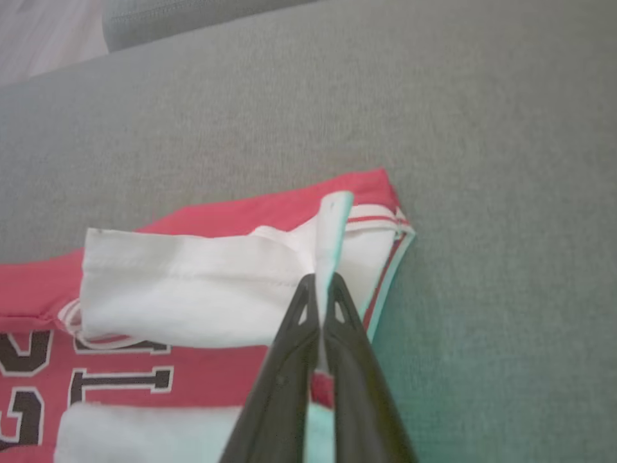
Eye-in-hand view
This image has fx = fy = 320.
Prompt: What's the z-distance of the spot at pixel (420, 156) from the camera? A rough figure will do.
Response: 19 cm

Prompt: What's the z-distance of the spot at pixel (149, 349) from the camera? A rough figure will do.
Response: 17 cm

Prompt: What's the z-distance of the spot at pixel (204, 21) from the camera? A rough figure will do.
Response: 43 cm

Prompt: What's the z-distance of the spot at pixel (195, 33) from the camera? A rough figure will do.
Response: 29 cm

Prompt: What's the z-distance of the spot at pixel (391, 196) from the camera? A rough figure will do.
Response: 17 cm

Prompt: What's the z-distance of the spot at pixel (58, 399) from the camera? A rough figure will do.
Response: 17 cm

